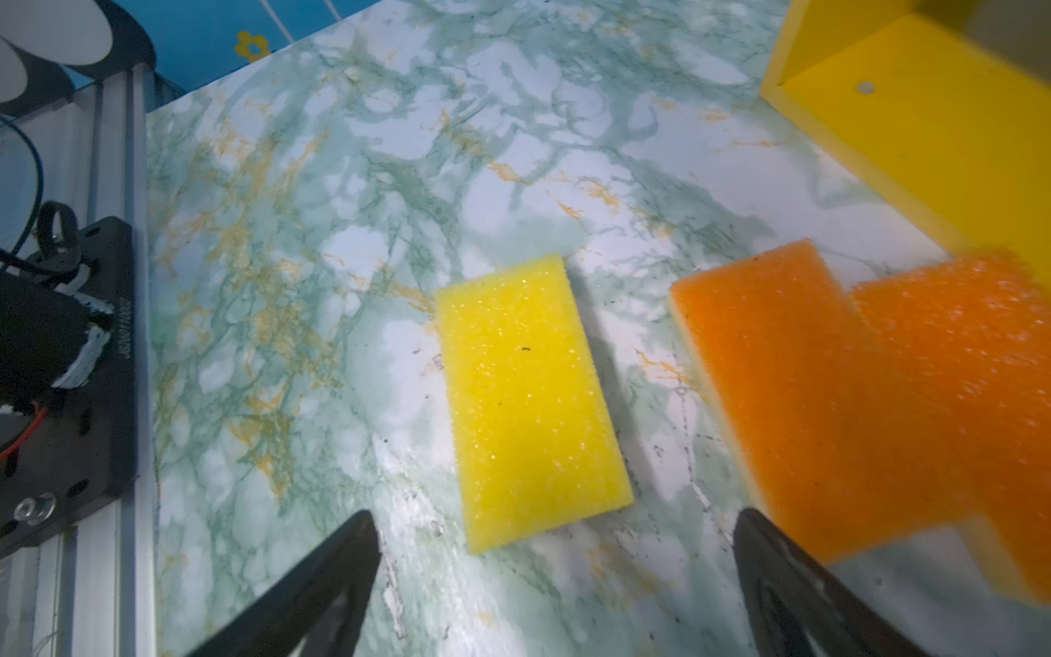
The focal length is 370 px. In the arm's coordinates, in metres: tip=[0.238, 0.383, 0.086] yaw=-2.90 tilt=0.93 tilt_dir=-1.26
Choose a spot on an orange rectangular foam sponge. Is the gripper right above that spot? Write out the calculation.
Orange rectangular foam sponge: at (830, 434)
Where the gripper would land: (557, 528)
Error right in the picture: about 0.110 m
Error up in the picture: about 0.033 m
Picture right, in the arm's axes = (cos(yaw), sin(yaw)) = (cos(-2.90), sin(-2.90)) = (-0.971, -0.239)
Picture up, in the arm's axes = (-sin(yaw), cos(yaw)) = (0.239, -0.971)
Move = error right * picture right + error up * picture up = 0.110 * (-0.971, -0.239) + 0.033 * (0.239, -0.971) = (-0.099, -0.058) m
Goal = tip + move = (0.238, 0.383) + (-0.099, -0.058) = (0.139, 0.325) m
Length of the move = sqrt((-0.099)^2 + (-0.058)^2) = 0.115 m
Lined up (within 0.02 m)? 0.115 >= 0.02, so no
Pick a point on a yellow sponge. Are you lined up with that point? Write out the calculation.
Yellow sponge: at (538, 455)
Where the gripper would land: (557, 528)
Error right in the picture: about -0.008 m
Error up in the picture: about 0.027 m
Picture right, in the arm's axes = (cos(yaw), sin(yaw)) = (cos(-2.90), sin(-2.90)) = (-0.971, -0.239)
Picture up, in the arm's axes = (-sin(yaw), cos(yaw)) = (0.239, -0.971)
Move = error right * picture right + error up * picture up = -0.008 * (-0.971, -0.239) + 0.027 * (0.239, -0.971) = (0.014, -0.024) m
Goal = tip + move = (0.238, 0.383) + (0.014, -0.024) = (0.252, 0.359) m
Length of the move = sqrt(0.014^2 + (-0.024)^2) = 0.028 m
Lined up (within 0.02 m)? 0.028 >= 0.02, so no
